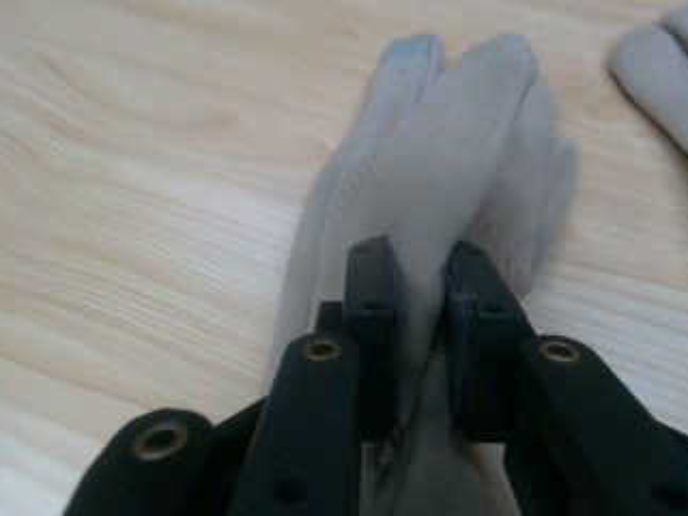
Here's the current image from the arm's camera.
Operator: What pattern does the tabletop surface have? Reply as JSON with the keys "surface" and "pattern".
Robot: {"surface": "tabletop", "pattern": "wood grain"}
Operator: Depth to the point at (592,91), please. I need it in centimeters.
Robot: 17.4
Operator: distance camera the point at (465,263)
I need it in centimeters.
Robot: 9.3
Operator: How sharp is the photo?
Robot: The photo is rather soft and slightly blurry.
Operator: I want to know how far the beige glove near (448,138) is from the camera. I need it in centimeters.
Robot: 10.1
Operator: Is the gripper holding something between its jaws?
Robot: Yes, it is.
